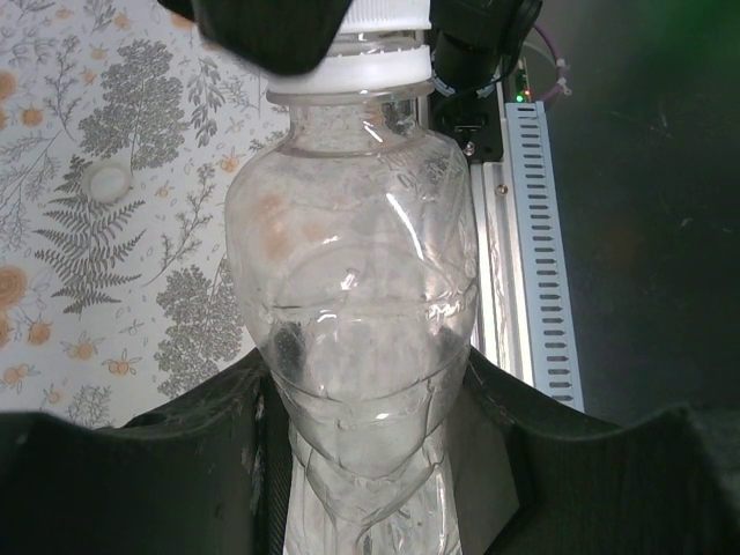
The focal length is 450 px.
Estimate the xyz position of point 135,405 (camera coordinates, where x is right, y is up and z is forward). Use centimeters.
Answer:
(-18.9, -10.4, 37.0)

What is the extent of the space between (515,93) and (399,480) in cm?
47.3

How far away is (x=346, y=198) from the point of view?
0.08 metres

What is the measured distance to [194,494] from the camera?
60mm

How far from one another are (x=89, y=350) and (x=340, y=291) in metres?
0.39

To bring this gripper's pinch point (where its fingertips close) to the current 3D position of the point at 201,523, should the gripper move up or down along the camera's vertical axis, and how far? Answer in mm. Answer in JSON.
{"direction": "down", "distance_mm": 17}

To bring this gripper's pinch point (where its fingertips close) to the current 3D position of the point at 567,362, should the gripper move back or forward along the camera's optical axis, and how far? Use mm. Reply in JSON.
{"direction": "forward", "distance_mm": 240}

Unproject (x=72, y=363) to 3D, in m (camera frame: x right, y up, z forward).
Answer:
(-0.248, -0.072, 0.379)

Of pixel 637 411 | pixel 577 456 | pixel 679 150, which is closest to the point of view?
pixel 577 456

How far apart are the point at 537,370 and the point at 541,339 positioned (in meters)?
0.03

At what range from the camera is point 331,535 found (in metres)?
0.10

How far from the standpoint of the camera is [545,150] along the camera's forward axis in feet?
1.47

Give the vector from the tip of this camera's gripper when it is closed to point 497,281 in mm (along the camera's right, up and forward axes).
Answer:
(118, 16, 259)

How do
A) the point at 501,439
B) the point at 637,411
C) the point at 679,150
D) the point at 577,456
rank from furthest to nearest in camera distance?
the point at 679,150 → the point at 637,411 → the point at 501,439 → the point at 577,456

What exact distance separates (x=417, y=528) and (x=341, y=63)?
0.318ft

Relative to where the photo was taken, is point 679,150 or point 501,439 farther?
point 679,150

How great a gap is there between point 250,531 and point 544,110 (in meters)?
0.48

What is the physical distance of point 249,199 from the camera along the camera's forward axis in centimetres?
8.7

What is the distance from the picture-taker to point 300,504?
0.11m

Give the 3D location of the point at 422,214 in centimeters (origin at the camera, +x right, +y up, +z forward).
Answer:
(1.0, 1.1, 8.1)

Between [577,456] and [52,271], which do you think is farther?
[52,271]

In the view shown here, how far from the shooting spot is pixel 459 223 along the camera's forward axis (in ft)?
0.29

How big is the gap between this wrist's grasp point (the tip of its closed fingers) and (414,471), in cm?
6.2

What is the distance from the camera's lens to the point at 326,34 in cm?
6.9

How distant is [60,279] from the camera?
0.40 m

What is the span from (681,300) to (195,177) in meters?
0.46

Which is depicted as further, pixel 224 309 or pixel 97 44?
pixel 97 44
